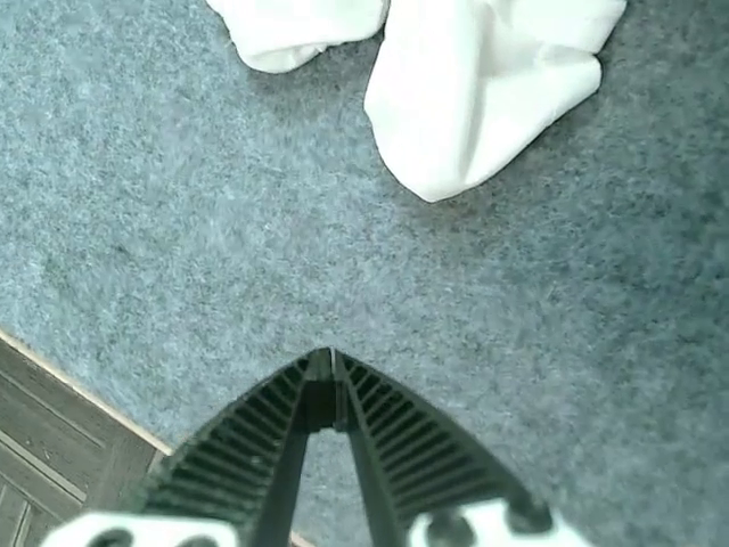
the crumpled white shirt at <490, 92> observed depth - 18.0 cm
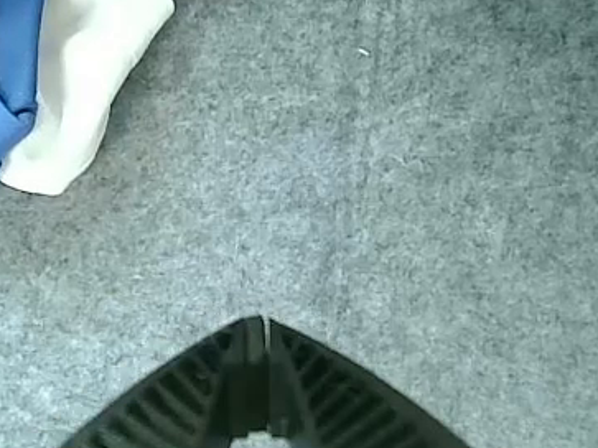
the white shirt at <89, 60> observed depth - 22.2 cm
